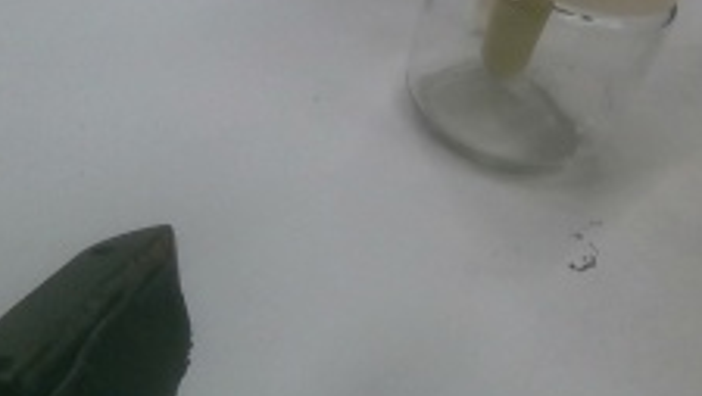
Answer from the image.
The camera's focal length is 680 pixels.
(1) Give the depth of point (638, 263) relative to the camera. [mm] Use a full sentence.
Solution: Measured from the camera, point (638, 263) is 229 mm away.
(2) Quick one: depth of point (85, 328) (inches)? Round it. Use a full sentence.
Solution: Point (85, 328) sits 3 in from the camera.
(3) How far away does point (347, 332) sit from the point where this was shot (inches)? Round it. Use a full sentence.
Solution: The z-distance from the camera to point (347, 332) is 7 in.
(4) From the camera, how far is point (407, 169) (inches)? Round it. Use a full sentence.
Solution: Looking through the camera, point (407, 169) is about 10 in away.
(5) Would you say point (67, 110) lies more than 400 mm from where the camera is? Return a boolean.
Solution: false
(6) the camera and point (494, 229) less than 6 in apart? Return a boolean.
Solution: false
